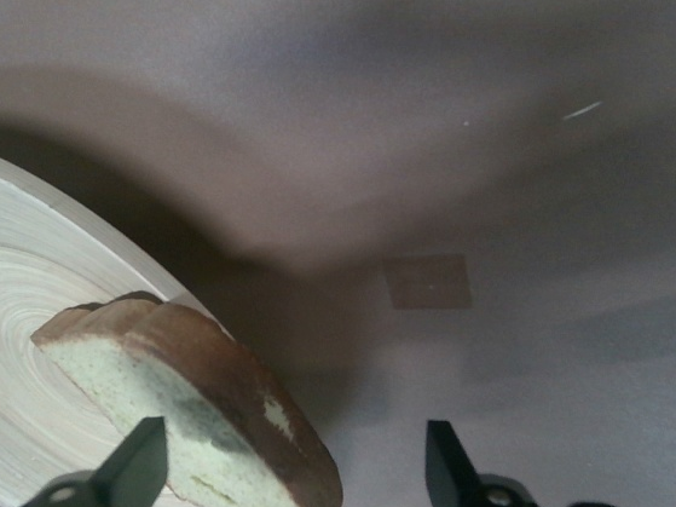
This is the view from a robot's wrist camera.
> What depth would a depth sensor at the camera report for the spot at <414, 154>?
14.5 cm
> distance from camera to the spot at <70, 88>?
17.3 cm
> How far apart are the spot at <70, 88> and the spot at <616, 240> in real space, point to point?
19.4 cm
